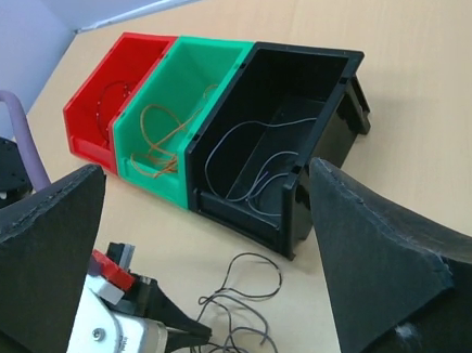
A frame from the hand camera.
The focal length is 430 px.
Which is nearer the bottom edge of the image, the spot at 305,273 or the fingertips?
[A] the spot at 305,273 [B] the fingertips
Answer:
[A]
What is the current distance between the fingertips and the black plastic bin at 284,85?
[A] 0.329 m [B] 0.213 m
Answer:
[A]
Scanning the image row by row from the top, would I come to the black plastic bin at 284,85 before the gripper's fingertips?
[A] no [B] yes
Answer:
[B]
